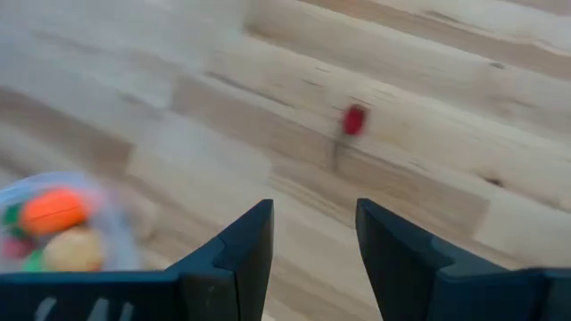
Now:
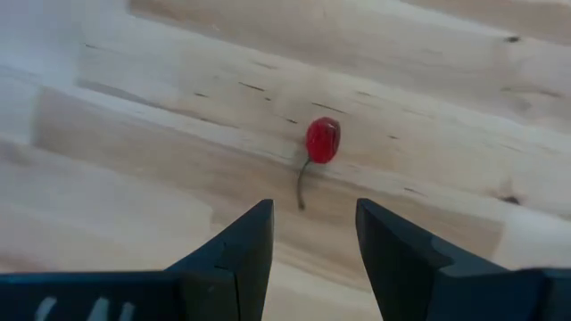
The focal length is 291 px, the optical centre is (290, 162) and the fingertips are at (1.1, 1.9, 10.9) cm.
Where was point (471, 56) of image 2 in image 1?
[465, 74]
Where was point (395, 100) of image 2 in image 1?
[409, 99]
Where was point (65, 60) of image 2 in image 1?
[199, 58]
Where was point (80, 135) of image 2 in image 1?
[197, 104]
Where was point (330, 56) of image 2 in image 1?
[366, 67]
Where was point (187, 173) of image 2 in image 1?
[259, 135]
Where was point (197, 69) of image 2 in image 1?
[278, 69]
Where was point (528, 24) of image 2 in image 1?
[509, 56]
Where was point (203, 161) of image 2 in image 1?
[271, 128]
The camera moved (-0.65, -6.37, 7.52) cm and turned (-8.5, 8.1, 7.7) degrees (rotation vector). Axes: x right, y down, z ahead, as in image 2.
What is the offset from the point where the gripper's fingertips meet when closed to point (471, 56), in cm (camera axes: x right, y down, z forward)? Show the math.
Same point in image 1: (465, 74)
Lens distortion: small
Without the rotation = (465, 74) rotated by (8.5, -8.1, -7.7) degrees = (406, 12)
Disparity in x = 406 - 471 = -65 px
Pixels from centre = 406 - 290 = 116 px
Depth = (focal length × move right - pixels from centre × move ahead) / disparity = (291 × (-0.65) - 116 × 7.52) / (-65) = (-189.15 - 872.32) / (-65) = -1061.47 / (-65) = 16.3 cm
Right of the camera ≈ 10.3 cm
Down from the camera ≈ -6.0 cm
Offset = (right, down, depth) - fingertips = (10.3, -6.0, 16.3) - (1.1, 1.9, 10.9) = (9.2, -7.9, 5.4) cm
Is that point where the fingertips would close? no
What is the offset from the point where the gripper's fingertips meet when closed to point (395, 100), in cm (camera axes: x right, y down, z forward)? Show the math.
Same point in image 1: (409, 99)
Lens distortion: small
Without the rotation = (409, 99) rotated by (8.5, -8.1, -7.7) degrees = (356, 43)
Disparity in y = 43 - 100 = -57 px
Pixels from centre = 43 - 162 = -119 px
Depth = (focal length × move down - pixels from centre × move ahead) / disparity = (291 × (-6.37) - (-119) × 7.52) / (-57) = (-1853.67 - (-894.88)) / (-57) = -958.79 / (-57) = 16.8 cm
Right of the camera = (x - centre x) × depth / focal length = (395 - 290) × 16.8 / 291 = 6.1 cm
Down from the camera = (y - centre y) × depth / focal length = (100 - 162) × 16.8 / 291 = -3.6 cm
Offset = (right, down, depth) - fingertips = (6.1, -3.6, 16.8) - (1.1, 1.9, 10.9) = (5.0, -5.5, 5.9) cm
Is that point where the fingertips would close? no
